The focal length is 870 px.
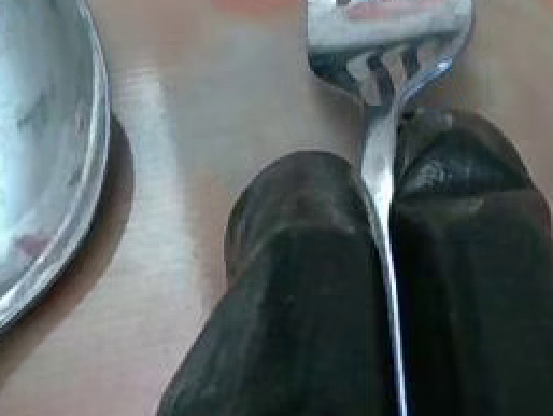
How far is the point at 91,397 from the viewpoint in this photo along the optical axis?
0.104 m

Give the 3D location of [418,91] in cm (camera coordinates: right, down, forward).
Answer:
(2.1, -1.7, 12.7)

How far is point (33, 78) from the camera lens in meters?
0.110

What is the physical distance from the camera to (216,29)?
0.134 m

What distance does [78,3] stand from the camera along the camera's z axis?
0.118m

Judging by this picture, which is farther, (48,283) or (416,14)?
(416,14)

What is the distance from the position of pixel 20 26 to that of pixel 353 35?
47mm

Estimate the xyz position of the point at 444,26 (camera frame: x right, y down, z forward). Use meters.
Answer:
(0.025, -0.027, 0.129)

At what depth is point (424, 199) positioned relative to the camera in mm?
94

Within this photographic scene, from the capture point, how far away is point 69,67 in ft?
0.365

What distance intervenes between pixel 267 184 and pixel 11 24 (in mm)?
38

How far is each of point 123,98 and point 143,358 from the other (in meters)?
0.041

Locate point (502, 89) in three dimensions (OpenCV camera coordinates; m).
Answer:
(0.035, -0.018, 0.131)

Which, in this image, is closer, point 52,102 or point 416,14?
point 52,102

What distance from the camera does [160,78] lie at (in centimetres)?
13.0

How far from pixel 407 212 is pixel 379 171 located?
2.3 centimetres

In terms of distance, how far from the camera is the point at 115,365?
0.347 ft

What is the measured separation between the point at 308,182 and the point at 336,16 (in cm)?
4.0

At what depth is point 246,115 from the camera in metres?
0.125
